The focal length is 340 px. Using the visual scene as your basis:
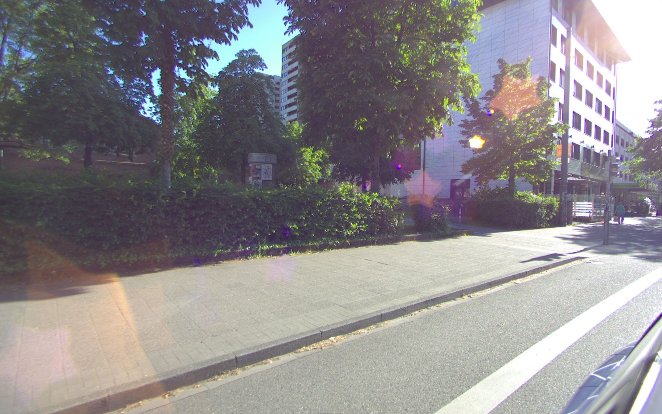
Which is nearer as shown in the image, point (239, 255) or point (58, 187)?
point (58, 187)

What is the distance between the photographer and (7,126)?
1374cm

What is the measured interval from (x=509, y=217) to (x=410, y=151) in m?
62.4

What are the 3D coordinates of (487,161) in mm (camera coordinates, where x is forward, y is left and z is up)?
(20142, -9471, 2327)

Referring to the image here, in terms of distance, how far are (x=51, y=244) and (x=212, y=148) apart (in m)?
14.1

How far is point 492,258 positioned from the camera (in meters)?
8.20

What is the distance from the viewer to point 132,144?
52.3ft

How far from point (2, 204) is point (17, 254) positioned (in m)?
0.78

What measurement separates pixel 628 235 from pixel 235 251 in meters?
17.5

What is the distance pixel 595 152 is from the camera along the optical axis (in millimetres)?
38556

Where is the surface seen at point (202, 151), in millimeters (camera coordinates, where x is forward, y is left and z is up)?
(19888, 7189, 2870)

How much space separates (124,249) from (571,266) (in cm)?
963

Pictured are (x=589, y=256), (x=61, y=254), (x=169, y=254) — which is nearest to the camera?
(x=61, y=254)

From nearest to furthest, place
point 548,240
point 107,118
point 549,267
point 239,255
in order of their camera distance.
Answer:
point 239,255 → point 549,267 → point 548,240 → point 107,118

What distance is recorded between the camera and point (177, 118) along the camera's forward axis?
8023 mm

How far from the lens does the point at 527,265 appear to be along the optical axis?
7.60 m

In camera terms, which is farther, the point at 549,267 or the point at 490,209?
the point at 490,209

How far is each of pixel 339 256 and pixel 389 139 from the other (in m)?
5.74

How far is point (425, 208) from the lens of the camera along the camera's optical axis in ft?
41.3

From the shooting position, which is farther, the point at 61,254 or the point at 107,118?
the point at 107,118

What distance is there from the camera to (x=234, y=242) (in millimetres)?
7544

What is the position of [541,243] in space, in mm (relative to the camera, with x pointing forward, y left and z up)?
(11710, -7342, -1343)

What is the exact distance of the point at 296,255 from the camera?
7.92m
